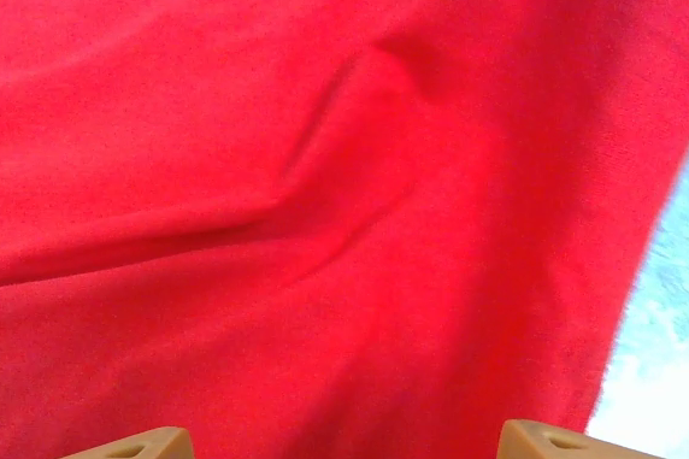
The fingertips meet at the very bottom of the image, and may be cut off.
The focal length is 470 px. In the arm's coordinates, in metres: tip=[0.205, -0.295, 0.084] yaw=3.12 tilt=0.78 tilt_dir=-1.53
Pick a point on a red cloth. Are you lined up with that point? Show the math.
Red cloth: pixel (325, 228)
Going straight down, the gripper lands at: (353, 438)
Offset right in the image ≈ -0.010 m
Offset up in the image ≈ 0.071 m
Image right, in the arm's axes = (cos(yaw), sin(yaw)) = (cos(3.12), sin(3.12)) = (-1.000, 0.022)
Image up, in the arm's axes = (-sin(yaw), cos(yaw)) = (-0.022, -1.000)
Move = offset right × image right + offset up × image up = -0.010 × (-1.000, 0.022) + 0.071 × (-0.022, -1.000) = (0.008, -0.071) m
New position = tip + move = (0.205, -0.295) + (0.008, -0.071) = (0.213, -0.366) m
Distance to move = √(0.008² + (-0.071)²) = 0.071 m
Lined up (within 0.02 m)? 0.071 ≥ 0.02, so no
